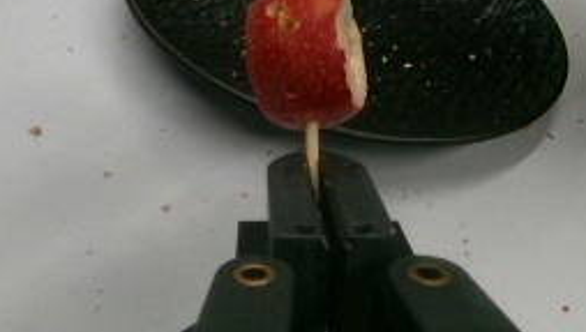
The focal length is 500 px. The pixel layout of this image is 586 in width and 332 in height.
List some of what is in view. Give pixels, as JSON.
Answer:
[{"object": "skewer", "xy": [310, 144]}]

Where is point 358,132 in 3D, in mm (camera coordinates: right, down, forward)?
(22, -11, 170)

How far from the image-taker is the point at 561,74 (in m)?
0.22

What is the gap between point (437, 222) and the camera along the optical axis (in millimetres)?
182

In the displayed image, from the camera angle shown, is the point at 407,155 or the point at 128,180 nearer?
the point at 128,180

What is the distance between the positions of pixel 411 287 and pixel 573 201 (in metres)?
0.17

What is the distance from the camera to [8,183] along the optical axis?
155 millimetres

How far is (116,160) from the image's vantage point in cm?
17.0

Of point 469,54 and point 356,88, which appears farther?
point 469,54

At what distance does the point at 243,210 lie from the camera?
167mm

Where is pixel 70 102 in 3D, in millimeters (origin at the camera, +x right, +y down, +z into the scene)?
(-84, -24, 183)

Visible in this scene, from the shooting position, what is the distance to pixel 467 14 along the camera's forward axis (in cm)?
26.1

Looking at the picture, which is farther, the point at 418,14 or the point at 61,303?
the point at 418,14

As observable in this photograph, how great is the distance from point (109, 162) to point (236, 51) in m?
0.07

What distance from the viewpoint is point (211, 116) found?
0.635ft

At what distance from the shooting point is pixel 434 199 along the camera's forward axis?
0.621 feet

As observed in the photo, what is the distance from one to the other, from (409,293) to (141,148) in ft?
0.44

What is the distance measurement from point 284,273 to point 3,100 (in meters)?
0.16
